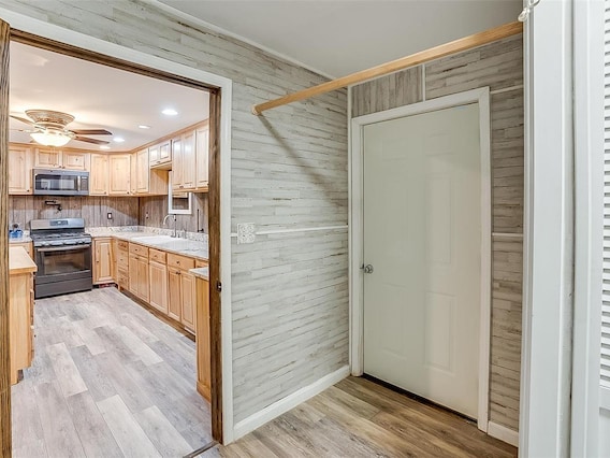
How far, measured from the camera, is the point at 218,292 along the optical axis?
77.9 inches

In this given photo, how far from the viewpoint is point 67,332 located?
12.3 ft

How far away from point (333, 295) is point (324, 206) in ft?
2.35

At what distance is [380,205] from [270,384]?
1521 mm

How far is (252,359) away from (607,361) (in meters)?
1.78

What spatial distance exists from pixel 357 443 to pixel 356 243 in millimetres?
1387

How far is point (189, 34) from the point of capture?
69.7 inches

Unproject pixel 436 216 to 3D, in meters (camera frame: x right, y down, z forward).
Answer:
(0.91, -0.08, 2.25)

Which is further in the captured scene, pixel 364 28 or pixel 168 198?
pixel 168 198

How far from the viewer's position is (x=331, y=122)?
2.60 metres

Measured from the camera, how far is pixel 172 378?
2.79 metres

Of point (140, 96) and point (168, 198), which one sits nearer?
point (140, 96)

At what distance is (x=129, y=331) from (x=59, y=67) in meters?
2.74

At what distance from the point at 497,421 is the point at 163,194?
201 inches

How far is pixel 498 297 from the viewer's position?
1966mm

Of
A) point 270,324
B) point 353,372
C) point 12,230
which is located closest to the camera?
point 270,324

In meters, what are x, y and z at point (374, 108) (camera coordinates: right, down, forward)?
(0.54, -0.94, 2.55)

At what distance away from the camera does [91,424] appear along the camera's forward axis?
2.21 m

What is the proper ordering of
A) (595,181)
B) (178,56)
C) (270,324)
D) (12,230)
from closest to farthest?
(595,181), (178,56), (270,324), (12,230)

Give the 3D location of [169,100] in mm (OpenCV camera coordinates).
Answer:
(-1237, -1170, 3050)

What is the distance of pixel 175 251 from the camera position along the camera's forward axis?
382 centimetres

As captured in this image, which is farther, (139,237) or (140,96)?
(139,237)

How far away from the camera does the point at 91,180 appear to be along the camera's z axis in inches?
227
